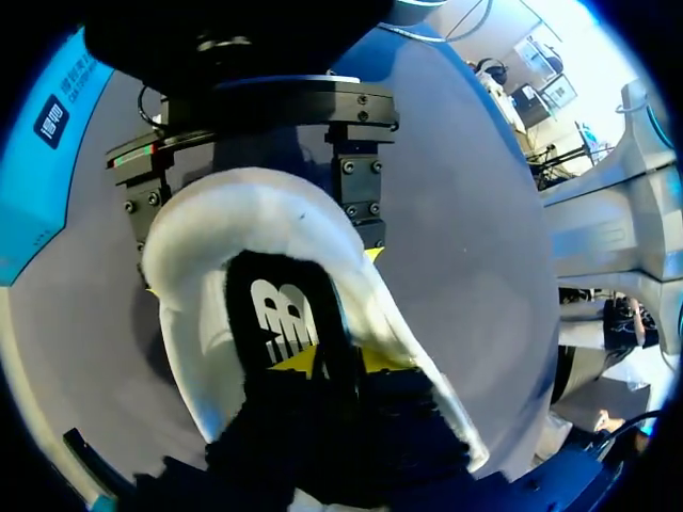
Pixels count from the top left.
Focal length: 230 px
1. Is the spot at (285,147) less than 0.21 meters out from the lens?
yes
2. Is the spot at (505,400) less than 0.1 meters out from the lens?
no
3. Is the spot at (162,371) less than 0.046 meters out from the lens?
no
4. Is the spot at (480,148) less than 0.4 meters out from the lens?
yes
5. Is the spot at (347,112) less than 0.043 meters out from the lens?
no
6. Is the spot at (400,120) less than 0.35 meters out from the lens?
yes
